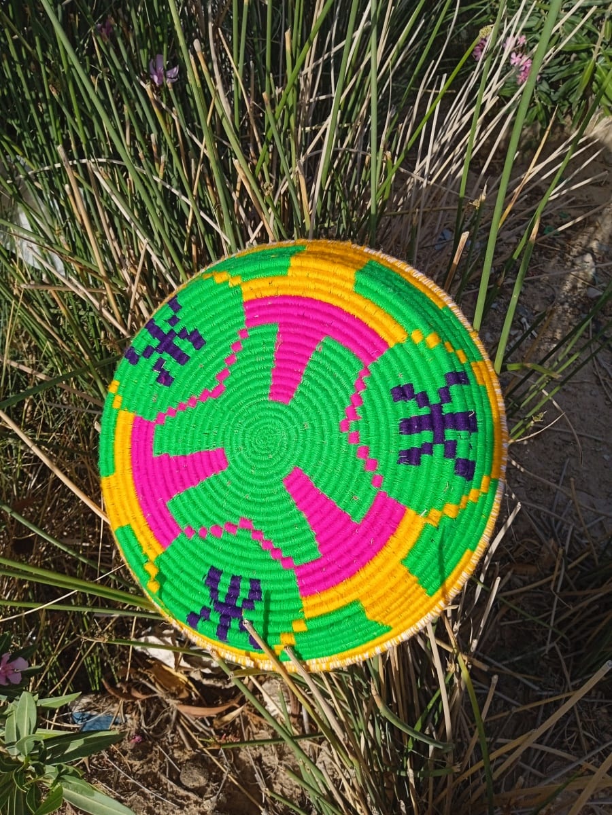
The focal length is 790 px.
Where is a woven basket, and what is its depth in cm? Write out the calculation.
Location: (302, 452)
Edge pixels: (253, 664), (354, 247)
Size in pixels = √((354 - 253)² + (664 - 247)²) = 429 px
True size ≈ 34.0 cm
Depth = focal length · true size / size in pixels = 790 · 34.0 / 429 = 62.6 cm
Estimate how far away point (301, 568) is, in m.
0.62
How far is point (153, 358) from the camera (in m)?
0.68
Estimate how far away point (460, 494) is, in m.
0.60
